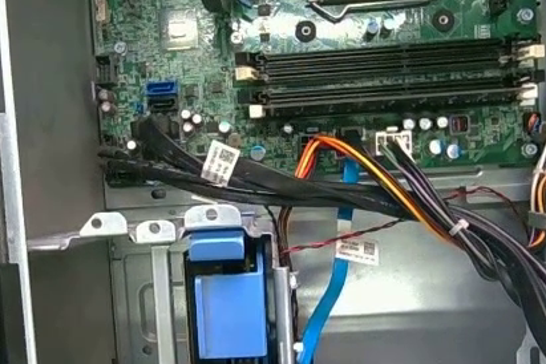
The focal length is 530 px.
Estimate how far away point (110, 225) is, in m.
0.16
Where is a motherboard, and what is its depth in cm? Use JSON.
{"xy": [262, 27], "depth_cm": 29.5}
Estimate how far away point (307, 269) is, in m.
0.32
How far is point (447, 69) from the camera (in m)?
0.28
